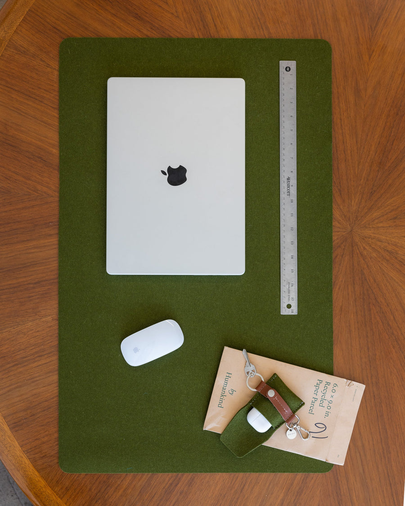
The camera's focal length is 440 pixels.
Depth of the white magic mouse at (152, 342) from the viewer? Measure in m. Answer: 0.775
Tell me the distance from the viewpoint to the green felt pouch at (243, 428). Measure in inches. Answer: 30.9
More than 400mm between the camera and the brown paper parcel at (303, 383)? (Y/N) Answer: Y
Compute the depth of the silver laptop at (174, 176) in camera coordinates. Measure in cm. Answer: 78.1
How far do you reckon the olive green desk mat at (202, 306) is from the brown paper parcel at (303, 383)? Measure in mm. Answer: 231
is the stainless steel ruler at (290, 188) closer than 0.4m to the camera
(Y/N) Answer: N
